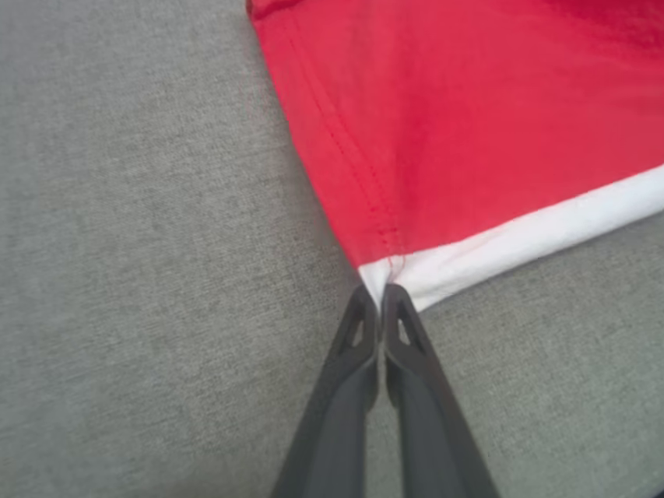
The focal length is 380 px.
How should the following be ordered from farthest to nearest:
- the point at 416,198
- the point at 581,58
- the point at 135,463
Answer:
the point at 581,58 → the point at 416,198 → the point at 135,463

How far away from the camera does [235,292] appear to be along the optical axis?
0.431 feet

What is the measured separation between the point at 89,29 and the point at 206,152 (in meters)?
0.078

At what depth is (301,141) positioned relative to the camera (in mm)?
147

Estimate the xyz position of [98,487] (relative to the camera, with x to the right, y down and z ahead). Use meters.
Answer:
(-0.065, 0.067, 0.111)

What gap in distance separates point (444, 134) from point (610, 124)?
0.075 meters

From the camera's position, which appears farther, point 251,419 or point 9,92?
point 9,92

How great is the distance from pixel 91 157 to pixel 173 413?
92mm

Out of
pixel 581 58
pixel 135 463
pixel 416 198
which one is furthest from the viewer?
pixel 581 58

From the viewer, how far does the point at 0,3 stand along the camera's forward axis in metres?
0.175

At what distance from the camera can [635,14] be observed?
0.167m

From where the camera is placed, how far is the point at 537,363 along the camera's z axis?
13.1cm

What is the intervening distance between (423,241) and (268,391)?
0.236 ft

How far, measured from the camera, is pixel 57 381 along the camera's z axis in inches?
4.72

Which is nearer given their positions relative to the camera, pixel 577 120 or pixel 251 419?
pixel 251 419

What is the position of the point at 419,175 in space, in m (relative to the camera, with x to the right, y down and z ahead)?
(0.033, -0.028, 0.145)

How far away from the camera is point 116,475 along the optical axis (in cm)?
11.3

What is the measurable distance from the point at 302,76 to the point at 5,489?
163 millimetres

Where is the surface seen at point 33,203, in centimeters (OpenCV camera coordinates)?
(-9.7, -1.5, 13.8)

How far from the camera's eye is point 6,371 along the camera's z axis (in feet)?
0.393

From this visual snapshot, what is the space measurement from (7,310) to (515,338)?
16.7 centimetres

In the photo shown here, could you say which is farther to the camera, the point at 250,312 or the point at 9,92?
the point at 9,92

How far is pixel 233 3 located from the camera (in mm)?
178
